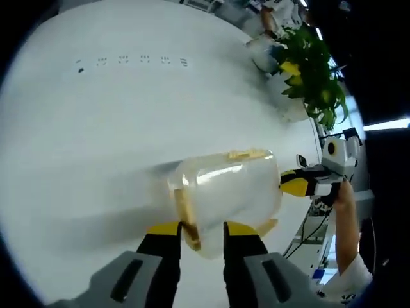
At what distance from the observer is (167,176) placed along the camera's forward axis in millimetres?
181

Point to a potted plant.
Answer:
(314,77)

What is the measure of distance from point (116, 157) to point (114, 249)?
0.123 meters

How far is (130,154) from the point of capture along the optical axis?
0.517ft

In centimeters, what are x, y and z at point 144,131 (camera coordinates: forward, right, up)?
(17.4, -8.2, 3.8)

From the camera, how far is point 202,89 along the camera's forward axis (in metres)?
0.249

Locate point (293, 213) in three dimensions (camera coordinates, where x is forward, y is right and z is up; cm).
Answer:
(38.7, 33.4, -20.0)

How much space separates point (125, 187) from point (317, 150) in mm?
1390

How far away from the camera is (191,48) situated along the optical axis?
262mm

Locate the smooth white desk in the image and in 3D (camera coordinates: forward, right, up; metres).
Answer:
[128, 109], at (0.164, -0.108, 0.072)

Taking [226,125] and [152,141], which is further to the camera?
[226,125]

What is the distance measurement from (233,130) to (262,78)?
15.35 inches

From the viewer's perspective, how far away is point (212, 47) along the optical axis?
31.5cm

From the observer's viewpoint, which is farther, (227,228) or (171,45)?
(171,45)

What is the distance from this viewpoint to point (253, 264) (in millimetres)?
46

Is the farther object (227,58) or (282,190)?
(227,58)

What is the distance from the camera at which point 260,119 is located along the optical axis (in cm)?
34.8

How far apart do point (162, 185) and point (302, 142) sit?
74.3 cm

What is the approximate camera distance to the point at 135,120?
16.8cm
